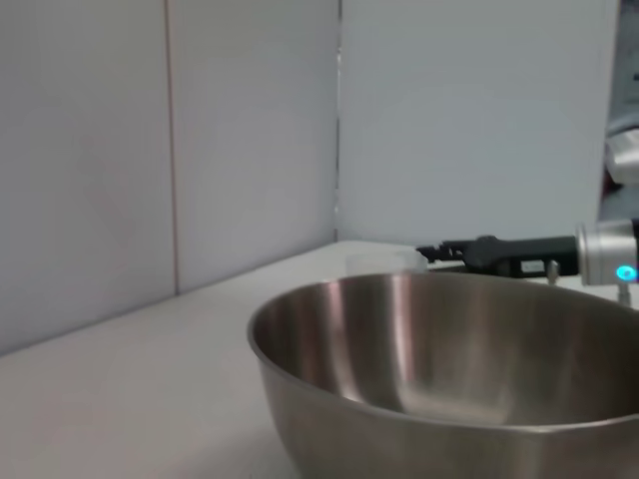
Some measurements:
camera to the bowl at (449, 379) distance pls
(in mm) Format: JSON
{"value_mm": 408}
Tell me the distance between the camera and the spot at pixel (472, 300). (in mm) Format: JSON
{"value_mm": 407}
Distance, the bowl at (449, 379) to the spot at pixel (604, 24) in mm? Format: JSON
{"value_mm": 595}
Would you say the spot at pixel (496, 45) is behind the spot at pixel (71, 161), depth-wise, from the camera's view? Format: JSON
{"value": true}
